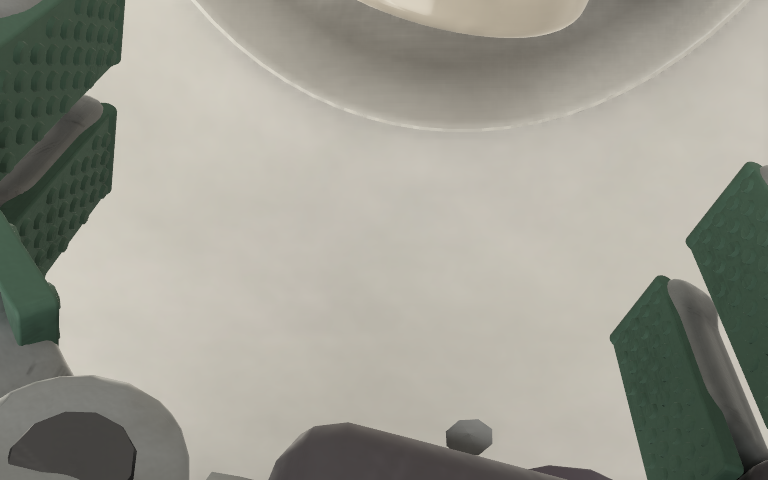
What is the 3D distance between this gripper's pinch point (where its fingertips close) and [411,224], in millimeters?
161

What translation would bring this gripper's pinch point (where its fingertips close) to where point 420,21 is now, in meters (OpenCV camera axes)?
(0.003, -0.035, 0.017)

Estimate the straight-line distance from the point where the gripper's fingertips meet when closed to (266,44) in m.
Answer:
0.092

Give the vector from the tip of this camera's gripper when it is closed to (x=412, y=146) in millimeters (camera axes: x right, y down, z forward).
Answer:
(6, -24, 136)

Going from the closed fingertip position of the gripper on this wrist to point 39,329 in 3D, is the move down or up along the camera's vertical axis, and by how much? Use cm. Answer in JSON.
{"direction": "down", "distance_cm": 2.0}

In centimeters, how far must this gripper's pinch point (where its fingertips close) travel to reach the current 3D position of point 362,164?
14.5

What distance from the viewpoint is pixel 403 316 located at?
0.331 meters

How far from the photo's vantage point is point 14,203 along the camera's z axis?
4.16 inches

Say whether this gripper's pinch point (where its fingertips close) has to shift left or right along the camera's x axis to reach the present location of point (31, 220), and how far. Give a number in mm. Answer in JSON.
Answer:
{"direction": "left", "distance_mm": 59}

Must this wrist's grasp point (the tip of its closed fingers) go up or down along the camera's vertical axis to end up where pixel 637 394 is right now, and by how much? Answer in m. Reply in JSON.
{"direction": "down", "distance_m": 0.044}

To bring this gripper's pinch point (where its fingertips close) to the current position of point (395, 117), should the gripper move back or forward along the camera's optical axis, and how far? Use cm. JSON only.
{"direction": "forward", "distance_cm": 7.8}

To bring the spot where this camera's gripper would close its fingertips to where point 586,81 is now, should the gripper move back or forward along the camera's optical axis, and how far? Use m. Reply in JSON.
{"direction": "forward", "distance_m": 0.071}

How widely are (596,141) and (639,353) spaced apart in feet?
0.452

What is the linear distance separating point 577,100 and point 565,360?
171mm

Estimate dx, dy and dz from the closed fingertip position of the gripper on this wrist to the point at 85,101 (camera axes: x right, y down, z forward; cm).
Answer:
(-5.9, -1.2, -0.8)

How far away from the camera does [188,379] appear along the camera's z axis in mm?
375

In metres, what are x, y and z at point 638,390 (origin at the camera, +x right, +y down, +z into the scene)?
(0.051, 0.030, 0.141)

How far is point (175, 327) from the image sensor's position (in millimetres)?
350

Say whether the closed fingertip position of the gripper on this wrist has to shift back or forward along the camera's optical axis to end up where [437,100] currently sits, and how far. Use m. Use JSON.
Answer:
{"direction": "forward", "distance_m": 0.081}

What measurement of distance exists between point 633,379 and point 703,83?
14.5 cm
